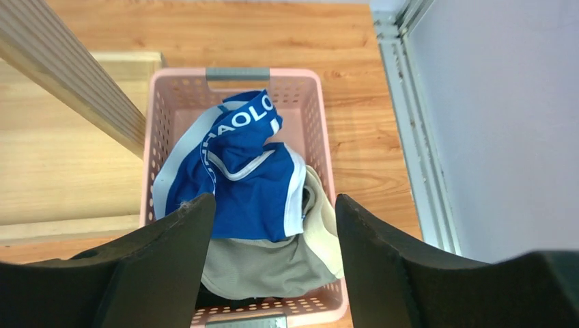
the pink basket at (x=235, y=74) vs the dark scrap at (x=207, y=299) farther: the pink basket
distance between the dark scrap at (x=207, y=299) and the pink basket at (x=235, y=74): 26.0cm
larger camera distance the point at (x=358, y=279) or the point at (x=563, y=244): the point at (x=563, y=244)
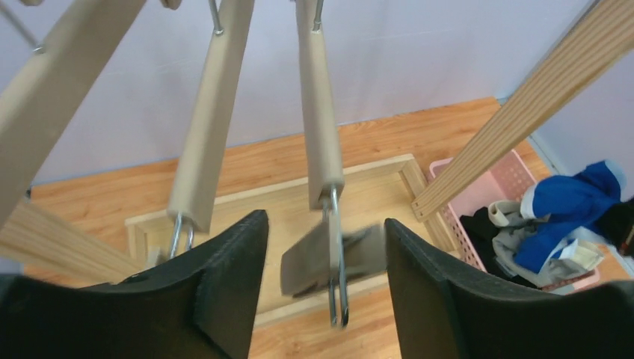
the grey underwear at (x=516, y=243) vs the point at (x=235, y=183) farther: the point at (x=235, y=183)
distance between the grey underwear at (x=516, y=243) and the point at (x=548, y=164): 36.5cm
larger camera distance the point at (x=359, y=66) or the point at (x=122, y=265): the point at (x=359, y=66)
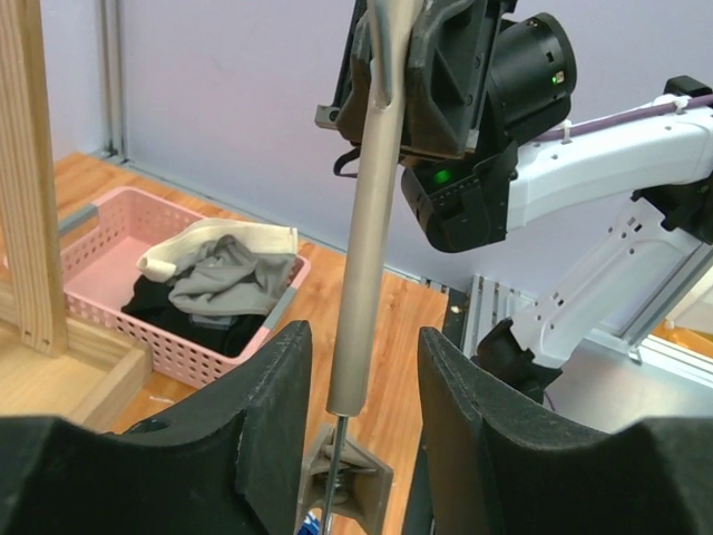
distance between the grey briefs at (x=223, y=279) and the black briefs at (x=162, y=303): 7.5cm
